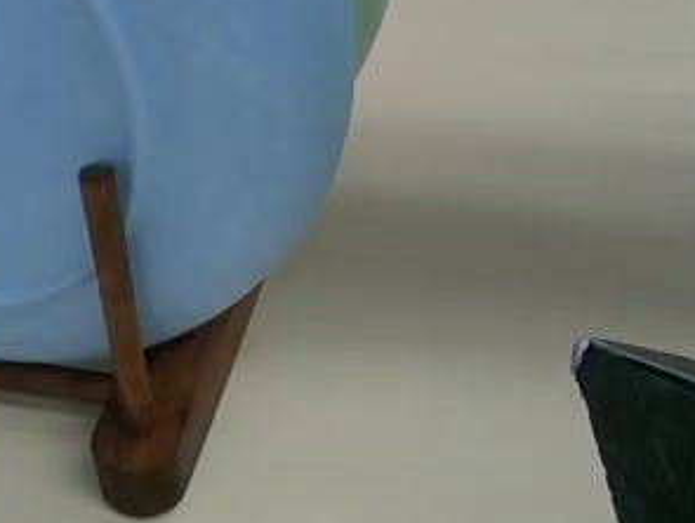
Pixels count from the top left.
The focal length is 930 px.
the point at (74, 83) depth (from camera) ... 18.1 cm
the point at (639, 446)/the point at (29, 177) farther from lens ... the point at (29, 177)
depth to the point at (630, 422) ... 9.6 cm
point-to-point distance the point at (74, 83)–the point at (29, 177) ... 2.9 cm
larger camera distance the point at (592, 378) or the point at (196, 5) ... the point at (196, 5)
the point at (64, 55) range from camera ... 17.7 cm
